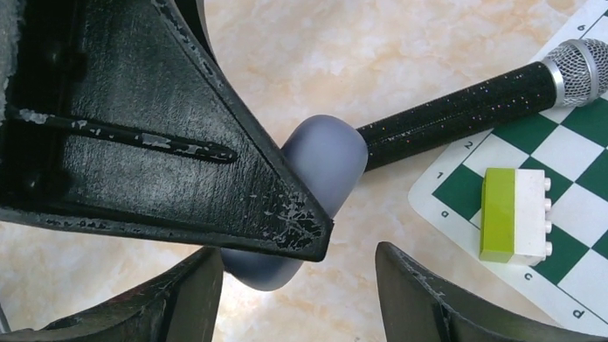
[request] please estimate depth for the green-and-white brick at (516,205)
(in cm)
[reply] 26.5 centimeters
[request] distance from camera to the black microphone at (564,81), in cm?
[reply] 27.8 centimeters
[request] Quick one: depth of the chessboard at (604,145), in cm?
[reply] 29.1 centimeters
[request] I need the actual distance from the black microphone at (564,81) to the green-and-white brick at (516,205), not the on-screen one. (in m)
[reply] 0.102 meters
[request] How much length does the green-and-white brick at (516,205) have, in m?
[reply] 0.067 meters
